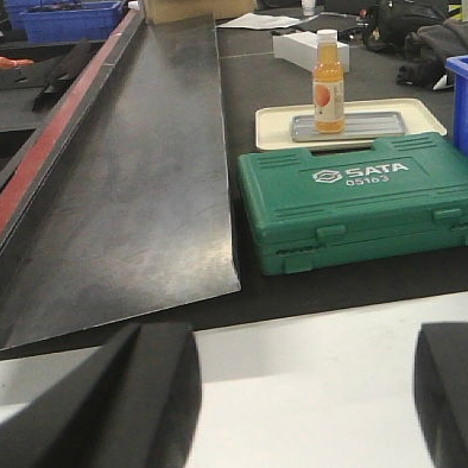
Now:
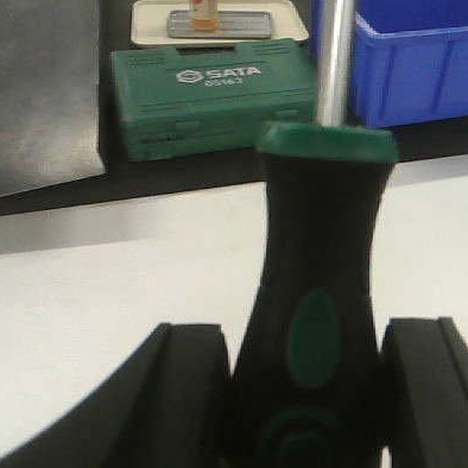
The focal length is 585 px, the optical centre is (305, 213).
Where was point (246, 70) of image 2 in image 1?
[390, 167]
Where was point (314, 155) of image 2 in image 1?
moved
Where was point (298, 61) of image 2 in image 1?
[450, 155]
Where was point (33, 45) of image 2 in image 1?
[158, 156]
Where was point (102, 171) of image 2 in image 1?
[237, 287]
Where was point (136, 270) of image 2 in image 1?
[278, 416]
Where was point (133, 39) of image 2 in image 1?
[258, 145]
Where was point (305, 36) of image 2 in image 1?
[444, 132]
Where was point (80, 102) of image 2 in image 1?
[208, 210]
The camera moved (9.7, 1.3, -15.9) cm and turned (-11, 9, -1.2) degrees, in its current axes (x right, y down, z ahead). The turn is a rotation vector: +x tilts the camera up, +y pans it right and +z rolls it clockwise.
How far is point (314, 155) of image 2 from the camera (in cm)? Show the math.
Match in image 1: it moved, so can't triangulate
Depth by eye ≈ 9.3 cm
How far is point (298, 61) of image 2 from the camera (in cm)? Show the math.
Match in image 1: (450, 155)
Lens distortion: small
With the camera's turn undone = (450, 155) rotated by (11, -9, 1.2) degrees = (361, 43)
Shift in x = 361 - 298 = 63 px
Pixels from centre = 361 - 305 = 56 px
Depth = (focal length · move right - pixels from centre · move ahead) / shift = (585 · 9.7 - 56 · (-15.9)) / 63 = (5674.5 - (-890.4)) / 63 = 6564.9 / 63 = 104.2 cm
